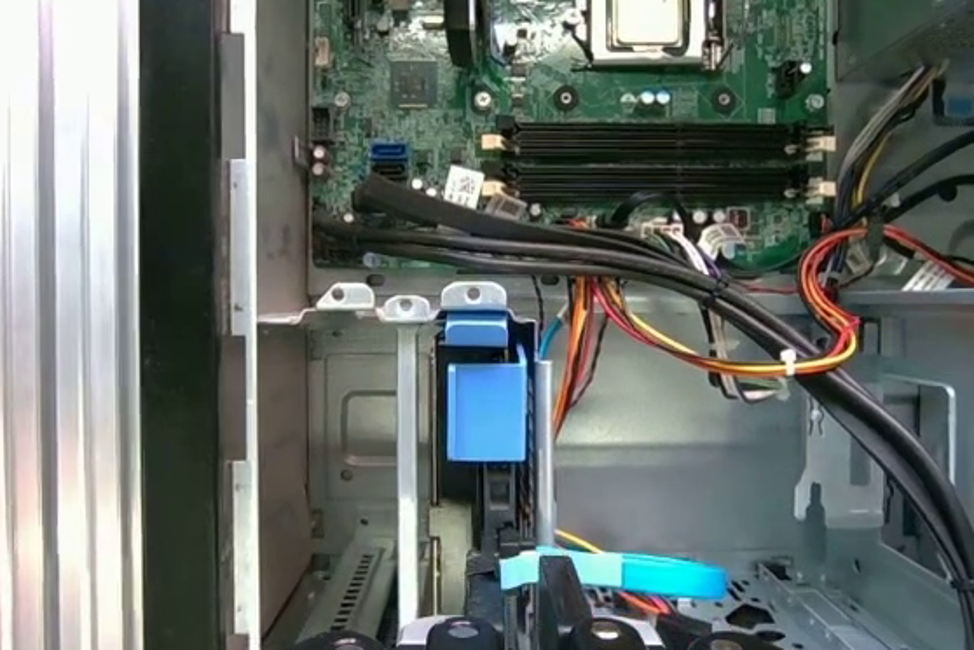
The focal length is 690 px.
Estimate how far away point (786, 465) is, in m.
0.34
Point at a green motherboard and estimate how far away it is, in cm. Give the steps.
Position in the image: (388, 82)
Endpoints: (313, 49), (826, 49)
Apparent size = 826 - 313 = 513 px
Real size ≈ 24.2 cm
Distance = focal length × real size / apparent size = 690 × 24.2 / 513 = 32.5 cm
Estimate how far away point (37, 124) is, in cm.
33.9
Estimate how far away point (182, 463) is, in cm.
16.6
